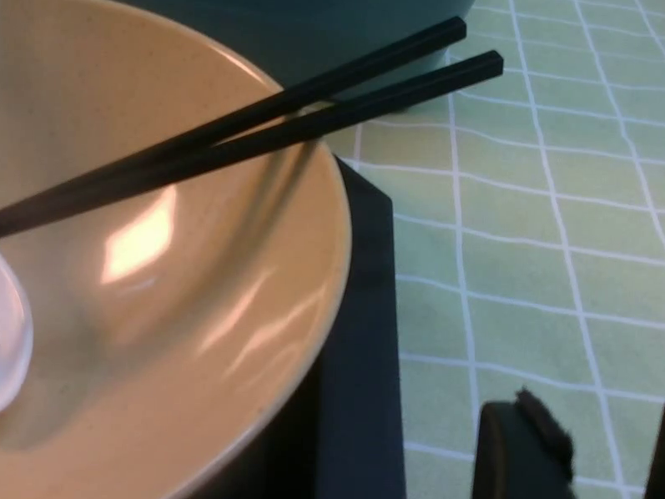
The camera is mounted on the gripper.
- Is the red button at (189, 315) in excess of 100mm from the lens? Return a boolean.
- I don't see a red button.
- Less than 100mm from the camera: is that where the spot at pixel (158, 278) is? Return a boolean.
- false
